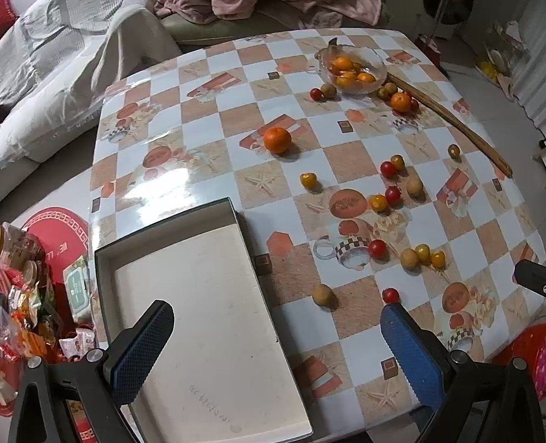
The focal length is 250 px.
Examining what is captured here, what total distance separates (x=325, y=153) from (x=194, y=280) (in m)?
0.250

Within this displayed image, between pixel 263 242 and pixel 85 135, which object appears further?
pixel 85 135

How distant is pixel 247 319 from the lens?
27.0cm

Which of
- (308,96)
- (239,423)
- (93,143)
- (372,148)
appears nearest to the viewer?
(239,423)

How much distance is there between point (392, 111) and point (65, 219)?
0.877 m

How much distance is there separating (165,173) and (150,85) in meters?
0.261

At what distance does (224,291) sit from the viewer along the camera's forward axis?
0.283 metres

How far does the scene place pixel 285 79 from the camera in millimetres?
409

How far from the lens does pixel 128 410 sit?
230 mm

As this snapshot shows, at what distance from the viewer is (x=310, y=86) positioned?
399 millimetres

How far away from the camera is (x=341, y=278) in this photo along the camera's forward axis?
0.286 meters

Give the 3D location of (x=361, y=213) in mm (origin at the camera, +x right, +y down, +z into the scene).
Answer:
(116, -12, 313)

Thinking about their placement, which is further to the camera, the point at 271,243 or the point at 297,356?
the point at 271,243

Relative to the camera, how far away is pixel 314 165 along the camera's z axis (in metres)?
0.340

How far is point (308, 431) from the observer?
0.639ft

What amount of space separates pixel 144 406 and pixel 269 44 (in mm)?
692

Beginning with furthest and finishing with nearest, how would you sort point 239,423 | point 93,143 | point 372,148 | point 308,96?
point 93,143 > point 308,96 > point 372,148 > point 239,423

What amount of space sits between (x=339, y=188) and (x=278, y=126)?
138 millimetres

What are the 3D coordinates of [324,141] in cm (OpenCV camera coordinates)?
(7.6, -12.1, 35.4)

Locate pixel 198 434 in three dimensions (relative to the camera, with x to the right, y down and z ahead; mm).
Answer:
(-95, 266, 215)

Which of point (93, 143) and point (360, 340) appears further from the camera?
point (93, 143)

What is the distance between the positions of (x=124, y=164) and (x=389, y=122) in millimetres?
454

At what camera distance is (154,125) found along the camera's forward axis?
1.283 feet
